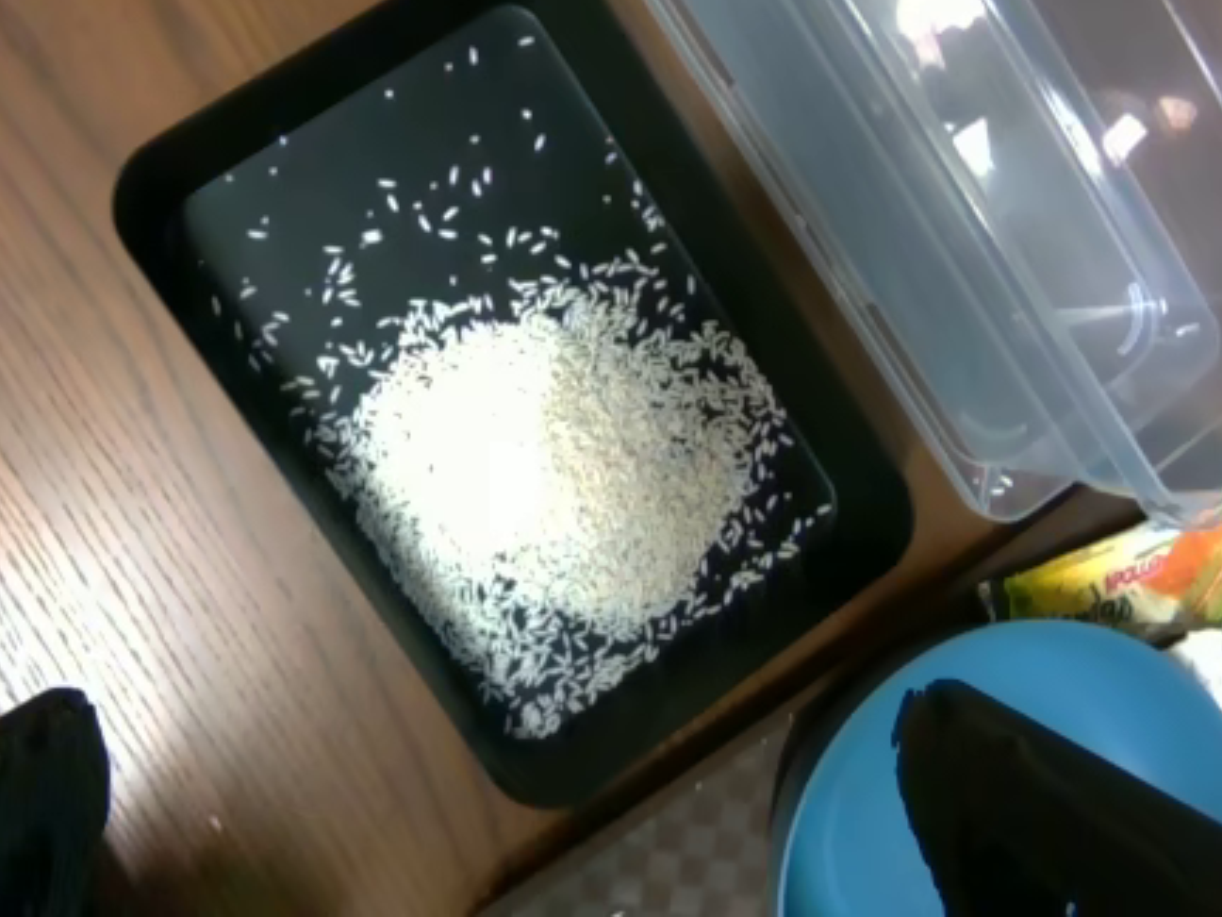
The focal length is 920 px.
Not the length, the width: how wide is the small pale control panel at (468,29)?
Small pale control panel not visible
Is a black tray in the frame? (yes/no)
Yes
